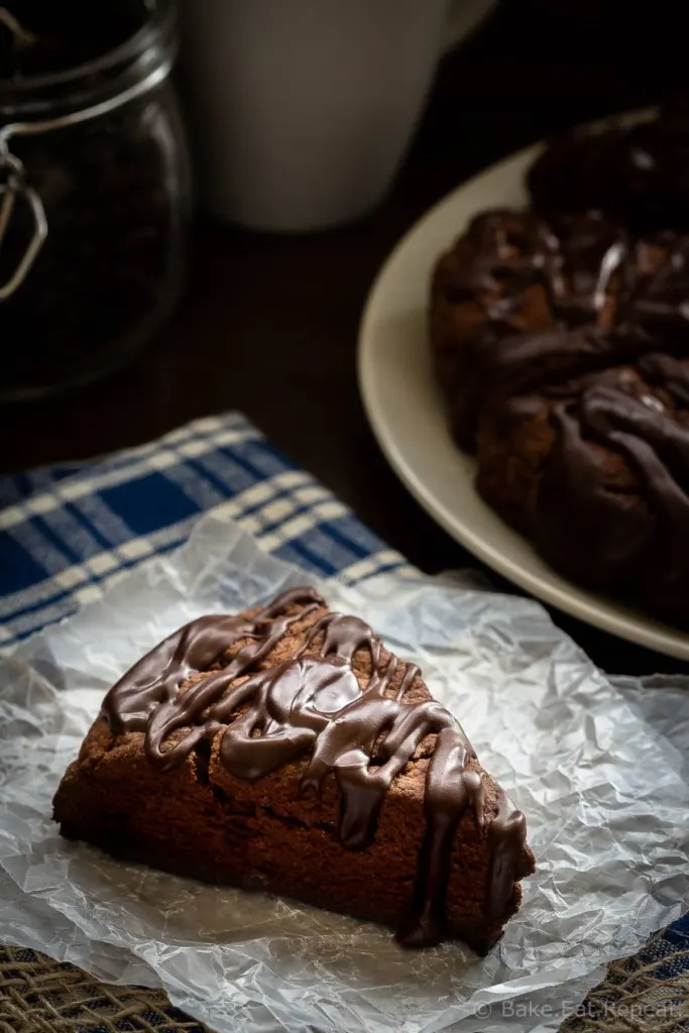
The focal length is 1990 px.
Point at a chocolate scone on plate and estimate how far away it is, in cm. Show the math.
Pixel: (302, 778)
Opposite edges: (103, 703), (533, 861)
Apparent size = √((533 − 103)² + (861 − 703)²) = 458 px
Physical size ≈ 9.8 cm
Depth = focal length × physical size ÷ apparent size = 1990 × 9.8 ÷ 458 = 42.6 cm
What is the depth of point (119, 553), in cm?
51.7
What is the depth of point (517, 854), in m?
0.414
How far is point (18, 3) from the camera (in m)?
0.560
